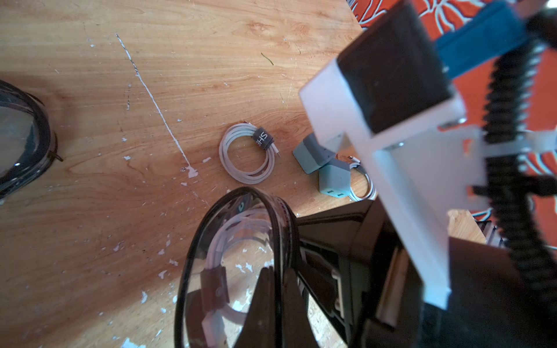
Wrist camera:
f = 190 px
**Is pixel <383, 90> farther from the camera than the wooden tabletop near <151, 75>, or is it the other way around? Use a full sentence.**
Of pixel <383, 90> and the wooden tabletop near <151, 75>, the one sitting further away is the wooden tabletop near <151, 75>.

